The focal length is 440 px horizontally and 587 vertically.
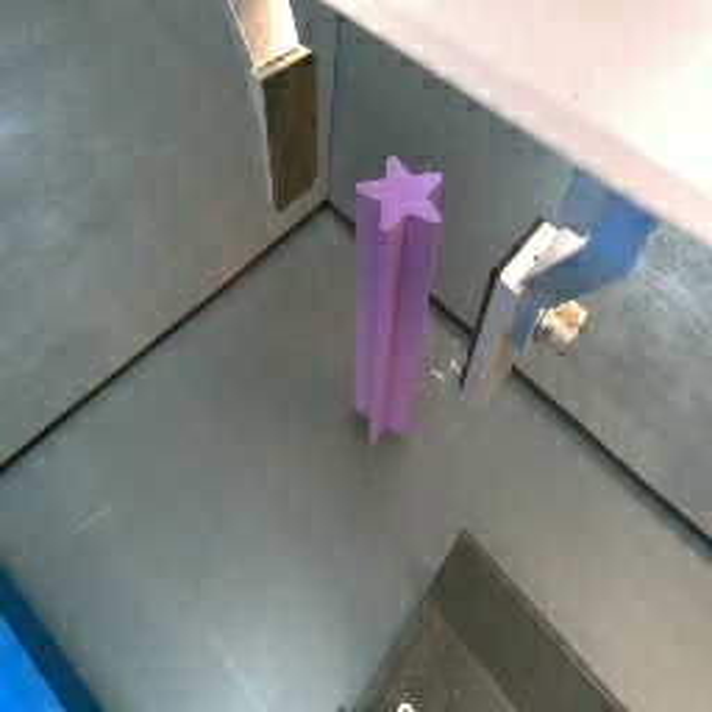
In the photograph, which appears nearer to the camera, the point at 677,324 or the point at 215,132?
the point at 677,324

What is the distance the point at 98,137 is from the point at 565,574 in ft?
1.31

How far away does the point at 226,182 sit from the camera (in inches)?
14.83

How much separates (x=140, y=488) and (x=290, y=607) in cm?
12.4

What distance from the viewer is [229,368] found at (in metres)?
0.35

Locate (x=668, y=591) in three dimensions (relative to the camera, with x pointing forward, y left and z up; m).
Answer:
(0.269, -0.200, -0.109)

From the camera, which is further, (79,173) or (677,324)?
(79,173)

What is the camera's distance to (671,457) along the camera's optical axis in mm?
283

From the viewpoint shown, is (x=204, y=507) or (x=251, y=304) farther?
(x=251, y=304)

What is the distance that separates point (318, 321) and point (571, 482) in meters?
0.21

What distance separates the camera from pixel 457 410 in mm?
329

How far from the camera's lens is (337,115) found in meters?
0.42

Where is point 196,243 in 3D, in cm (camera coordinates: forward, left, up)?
(36.5, 12.7, 7.3)

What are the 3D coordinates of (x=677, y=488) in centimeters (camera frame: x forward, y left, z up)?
(28.1, -21.5, -6.3)

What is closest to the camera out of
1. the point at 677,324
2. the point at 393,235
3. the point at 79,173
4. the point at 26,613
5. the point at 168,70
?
the point at 393,235

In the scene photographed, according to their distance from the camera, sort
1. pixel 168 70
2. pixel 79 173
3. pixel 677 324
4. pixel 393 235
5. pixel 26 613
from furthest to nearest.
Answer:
pixel 168 70, pixel 79 173, pixel 677 324, pixel 26 613, pixel 393 235

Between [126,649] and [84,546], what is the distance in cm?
6.2

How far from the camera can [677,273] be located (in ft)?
0.93

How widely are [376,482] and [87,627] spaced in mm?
191

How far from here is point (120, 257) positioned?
0.34m

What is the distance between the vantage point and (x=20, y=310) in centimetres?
30.4

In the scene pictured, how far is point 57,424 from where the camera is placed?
321 millimetres

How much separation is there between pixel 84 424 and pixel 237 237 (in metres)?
0.17
